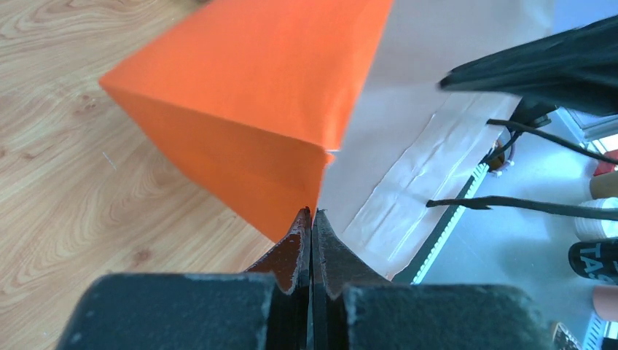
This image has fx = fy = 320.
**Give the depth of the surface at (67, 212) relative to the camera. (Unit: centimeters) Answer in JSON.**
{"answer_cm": 30.0}

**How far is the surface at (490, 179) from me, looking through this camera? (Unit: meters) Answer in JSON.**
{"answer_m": 0.551}

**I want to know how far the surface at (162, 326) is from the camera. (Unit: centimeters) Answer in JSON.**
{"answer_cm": 3.1}

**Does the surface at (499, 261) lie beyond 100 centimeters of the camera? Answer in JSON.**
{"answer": false}

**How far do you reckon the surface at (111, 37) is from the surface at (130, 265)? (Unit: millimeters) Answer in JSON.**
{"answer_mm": 254}

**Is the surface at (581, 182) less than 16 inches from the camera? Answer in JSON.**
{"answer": false}

